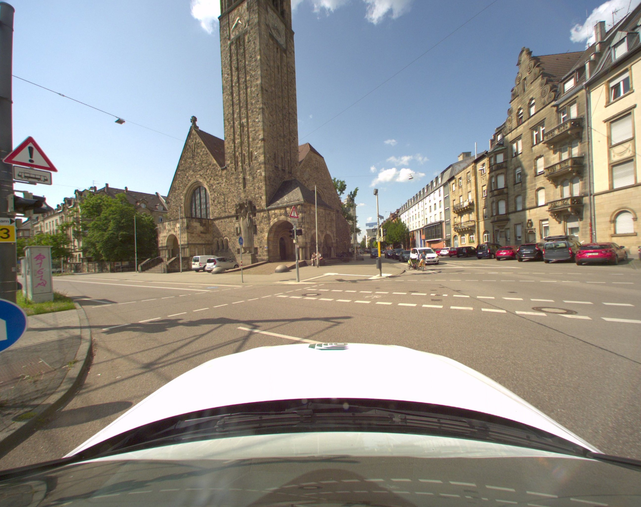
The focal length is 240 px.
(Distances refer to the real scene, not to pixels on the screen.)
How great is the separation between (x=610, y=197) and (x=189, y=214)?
48.2m

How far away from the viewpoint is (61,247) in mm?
36309

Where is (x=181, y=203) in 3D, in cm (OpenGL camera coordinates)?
(-2236, 740, -3730)

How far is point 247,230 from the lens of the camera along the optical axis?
1155 inches

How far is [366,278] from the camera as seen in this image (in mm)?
15050

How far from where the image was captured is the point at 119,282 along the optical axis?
18746mm

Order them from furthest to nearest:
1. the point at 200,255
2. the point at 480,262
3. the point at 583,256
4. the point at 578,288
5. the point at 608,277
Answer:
1. the point at 200,255
2. the point at 480,262
3. the point at 583,256
4. the point at 608,277
5. the point at 578,288

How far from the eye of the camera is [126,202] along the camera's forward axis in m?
39.4

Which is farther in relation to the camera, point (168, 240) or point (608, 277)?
point (168, 240)

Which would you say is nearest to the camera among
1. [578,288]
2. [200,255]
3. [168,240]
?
[578,288]

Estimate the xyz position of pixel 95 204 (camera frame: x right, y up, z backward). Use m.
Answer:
(-37.59, 7.72, -39.23)

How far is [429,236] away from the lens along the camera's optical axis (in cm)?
6453

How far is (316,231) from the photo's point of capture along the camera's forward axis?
27.3 m

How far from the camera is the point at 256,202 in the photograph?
28944 mm

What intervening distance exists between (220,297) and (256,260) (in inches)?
788

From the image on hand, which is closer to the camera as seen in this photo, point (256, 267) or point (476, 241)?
point (256, 267)

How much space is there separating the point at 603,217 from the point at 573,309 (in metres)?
24.2

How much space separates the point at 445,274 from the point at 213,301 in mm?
13215

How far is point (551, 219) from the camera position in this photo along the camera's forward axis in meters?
26.3

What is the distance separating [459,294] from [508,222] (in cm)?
3302

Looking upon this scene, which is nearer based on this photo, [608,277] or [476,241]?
[608,277]

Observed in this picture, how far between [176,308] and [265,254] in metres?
21.2

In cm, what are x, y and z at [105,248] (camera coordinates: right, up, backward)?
(-3229, 48, -3525)
